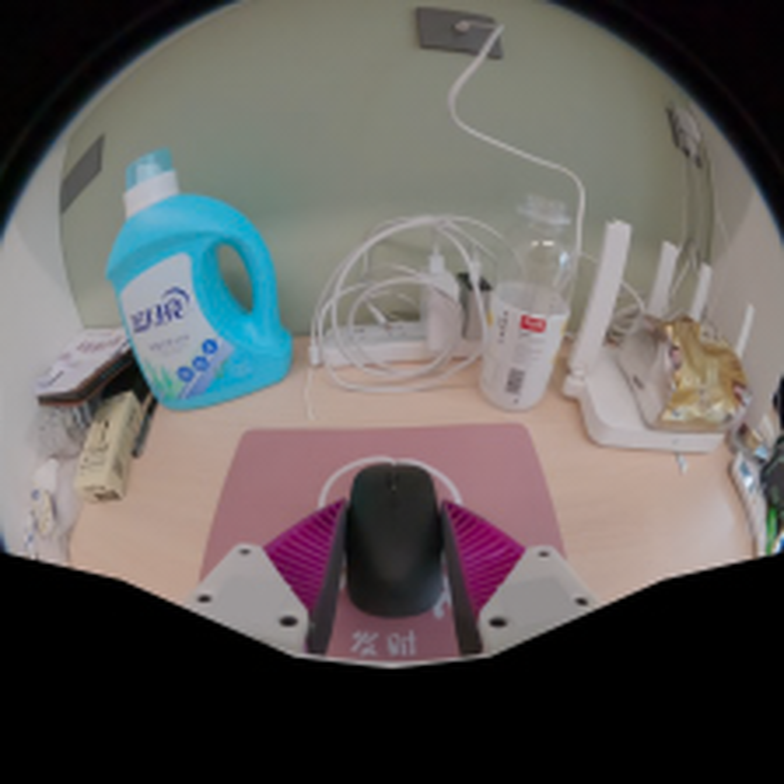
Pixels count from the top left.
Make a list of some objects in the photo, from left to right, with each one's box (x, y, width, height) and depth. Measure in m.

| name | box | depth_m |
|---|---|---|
| blue detergent bottle | [105, 150, 189, 260] | 0.243 |
| pink mouse pad | [203, 424, 361, 238] | 0.227 |
| coiled white cable | [312, 217, 174, 175] | 0.231 |
| white power strip | [322, 322, 154, 46] | 0.313 |
| small white bottle | [420, 252, 42, 102] | 0.281 |
| clear plastic bottle | [480, 196, 98, 214] | 0.200 |
| white wifi router | [564, 220, 188, 232] | 0.230 |

